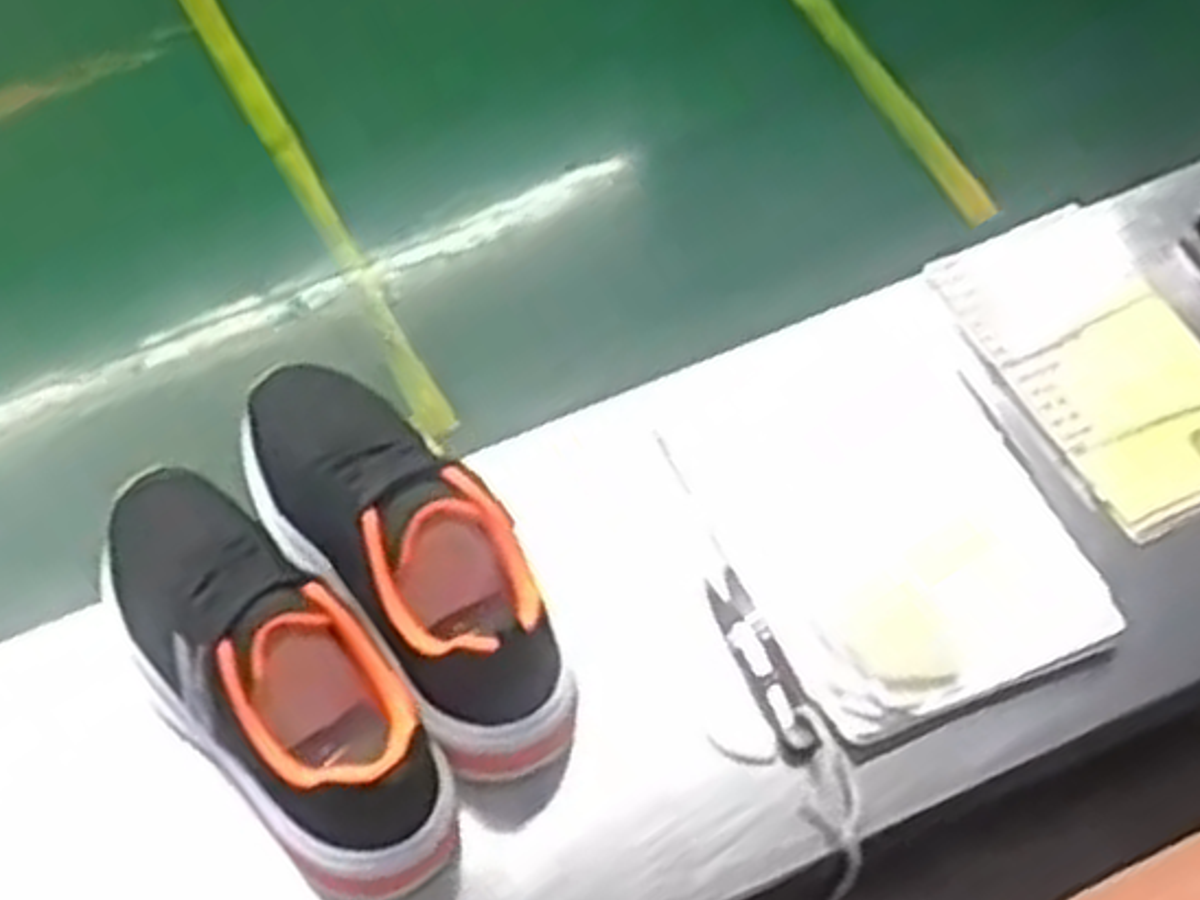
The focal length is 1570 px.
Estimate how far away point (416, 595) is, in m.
0.685
